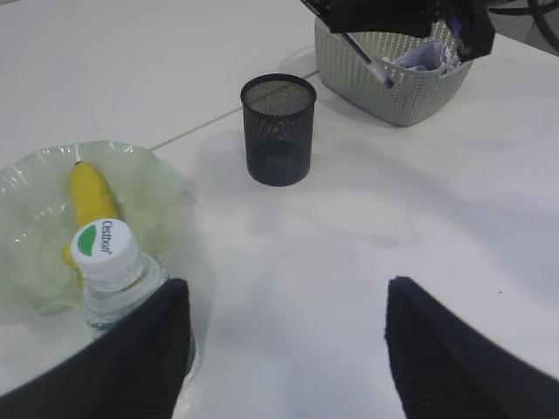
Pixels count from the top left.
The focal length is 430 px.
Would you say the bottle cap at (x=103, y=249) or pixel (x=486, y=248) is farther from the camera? Pixel (x=486, y=248).
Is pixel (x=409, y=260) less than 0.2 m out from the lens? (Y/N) N.
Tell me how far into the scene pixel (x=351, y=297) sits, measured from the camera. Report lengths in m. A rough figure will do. 0.41 m.
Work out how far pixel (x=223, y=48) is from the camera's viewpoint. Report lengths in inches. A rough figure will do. 30 in.
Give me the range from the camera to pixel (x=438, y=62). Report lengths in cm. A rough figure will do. 58 cm.
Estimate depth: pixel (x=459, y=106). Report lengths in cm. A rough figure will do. 64 cm.
